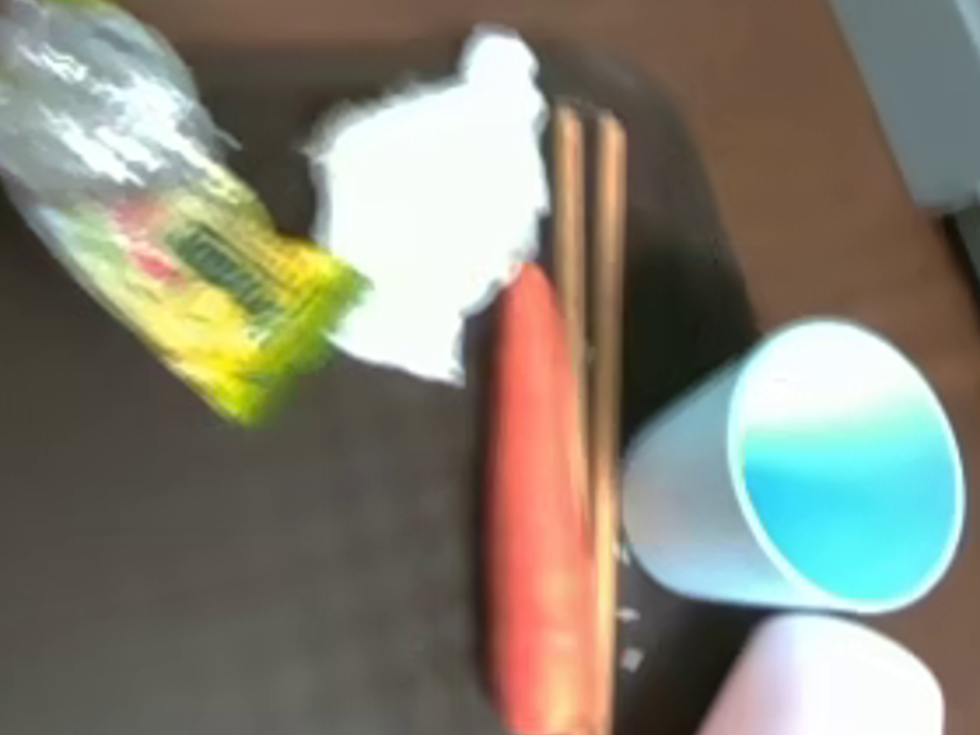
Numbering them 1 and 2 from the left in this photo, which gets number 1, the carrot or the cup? The carrot.
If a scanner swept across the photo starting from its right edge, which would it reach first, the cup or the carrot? The cup.
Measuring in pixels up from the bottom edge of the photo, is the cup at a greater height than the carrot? Yes.
